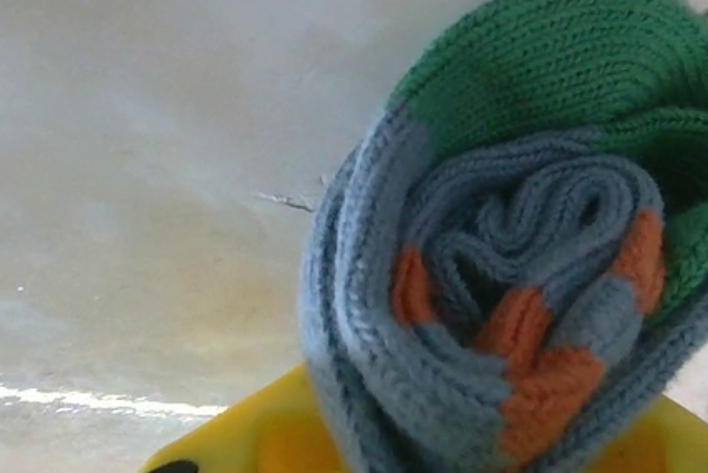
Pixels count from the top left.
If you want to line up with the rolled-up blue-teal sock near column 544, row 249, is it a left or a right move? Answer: Looks like right.
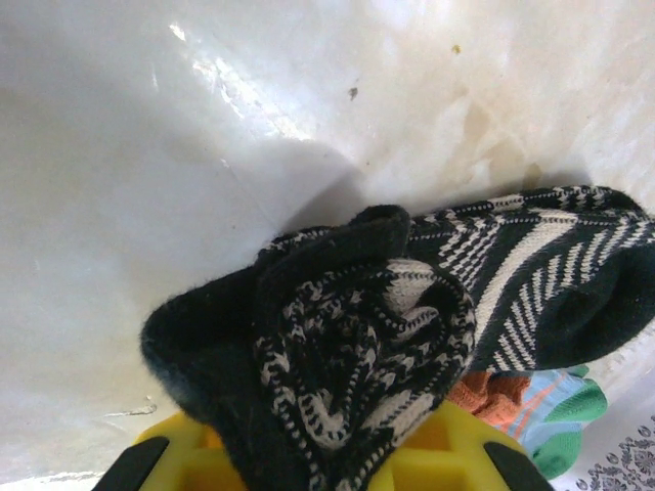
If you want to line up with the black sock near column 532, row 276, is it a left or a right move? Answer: Looks like right.
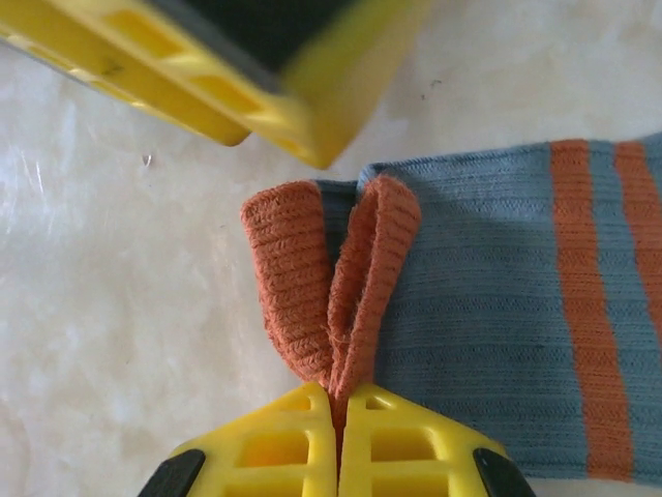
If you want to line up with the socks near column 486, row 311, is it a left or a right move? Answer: Looks like right.
